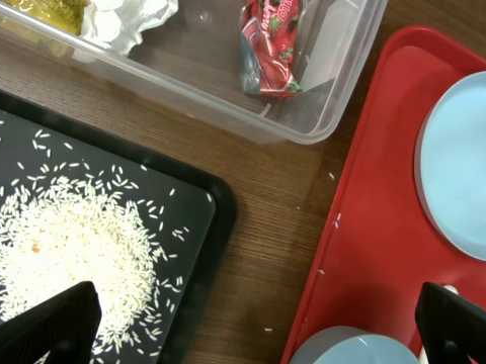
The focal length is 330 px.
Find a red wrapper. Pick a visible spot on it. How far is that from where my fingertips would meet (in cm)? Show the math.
Where the fingertips would meet: pixel (257, 299), depth ≈ 9.5 cm
Red wrapper: pixel (270, 15), depth ≈ 24.8 cm
Ahead = object depth − fingertip depth = 24.8 − 9.5 = 15.3 cm
Right of the fingertips ≈ 0.9 cm
Down from the fingertips ≈ -16.1 cm
Distance = √(ahead² + right² + down²) = √(15.3² + 0.9² + (-16.1)²) = 22.2 cm
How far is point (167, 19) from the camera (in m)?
0.256
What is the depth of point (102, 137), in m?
0.240
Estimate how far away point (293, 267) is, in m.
0.282
